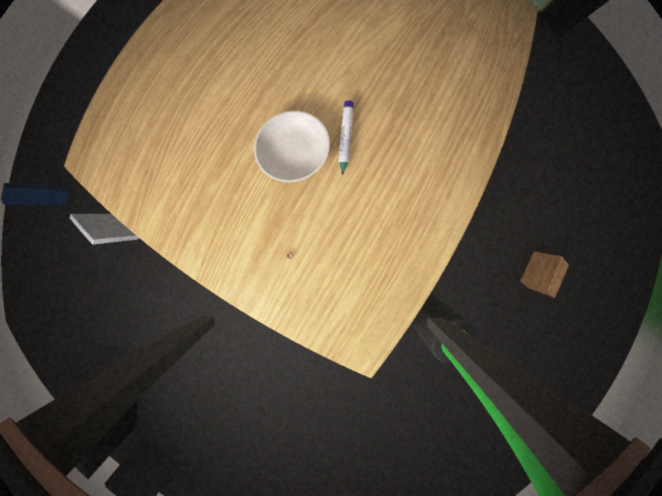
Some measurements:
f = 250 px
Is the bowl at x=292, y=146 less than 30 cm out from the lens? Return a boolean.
False

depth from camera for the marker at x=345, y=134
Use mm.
Around 367 mm

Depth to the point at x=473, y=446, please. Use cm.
Around 147.7 cm

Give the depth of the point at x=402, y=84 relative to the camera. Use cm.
Around 37.1 cm

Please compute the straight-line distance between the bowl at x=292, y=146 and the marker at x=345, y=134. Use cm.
Around 8.9 cm

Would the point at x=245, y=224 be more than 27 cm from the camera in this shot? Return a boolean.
True

